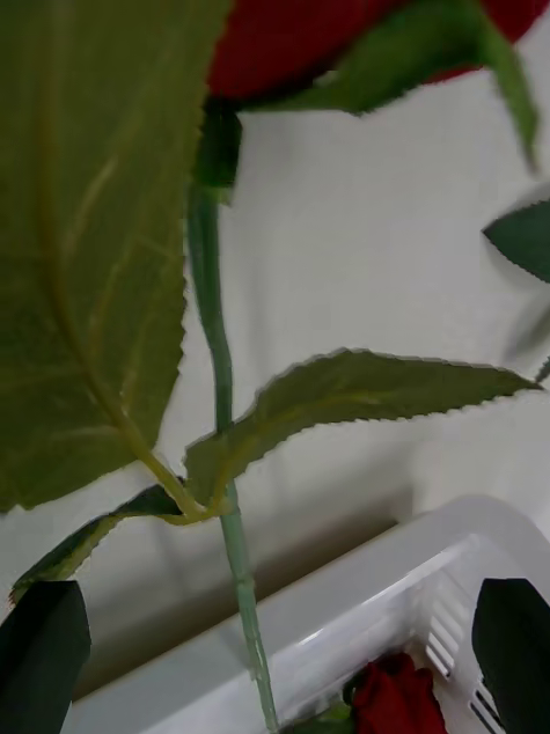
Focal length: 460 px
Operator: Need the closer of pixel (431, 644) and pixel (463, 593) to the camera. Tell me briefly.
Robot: Pixel (463, 593) is the nearer one.
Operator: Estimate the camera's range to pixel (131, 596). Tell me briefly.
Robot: Somewhere near 7.1 in.
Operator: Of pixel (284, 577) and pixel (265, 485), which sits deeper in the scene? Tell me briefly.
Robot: Pixel (284, 577) is farther.
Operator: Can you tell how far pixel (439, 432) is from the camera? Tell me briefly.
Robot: It's 8.5 in away.
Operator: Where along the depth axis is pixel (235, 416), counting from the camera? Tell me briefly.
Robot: Close to 6.0 in.
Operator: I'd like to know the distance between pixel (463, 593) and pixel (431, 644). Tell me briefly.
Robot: I'd say 3.5 in.
